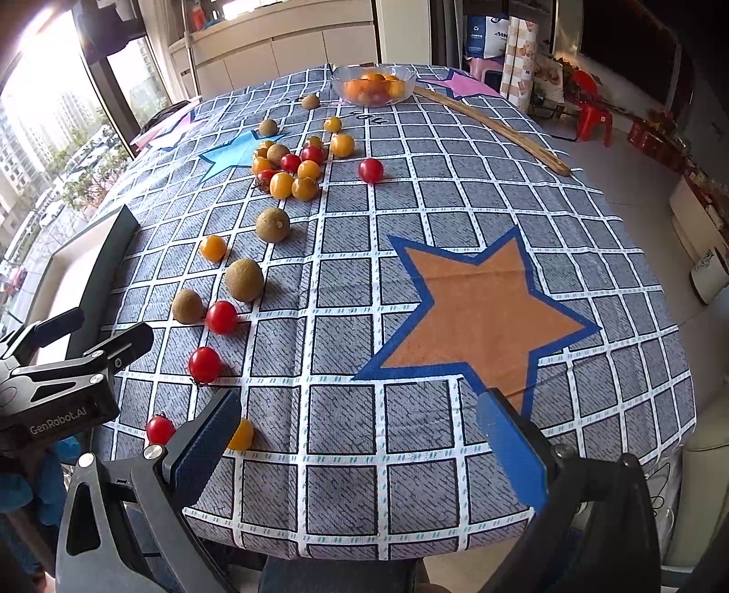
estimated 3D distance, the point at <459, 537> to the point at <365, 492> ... 5.4 cm.
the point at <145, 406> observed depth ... 14.8 cm.
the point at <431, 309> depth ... 16.2 cm.
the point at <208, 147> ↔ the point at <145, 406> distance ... 37.7 cm.
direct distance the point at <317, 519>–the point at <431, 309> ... 13.2 cm.
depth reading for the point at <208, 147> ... 33.2 cm.
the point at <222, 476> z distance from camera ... 12.3 cm.
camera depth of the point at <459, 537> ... 9.6 cm.
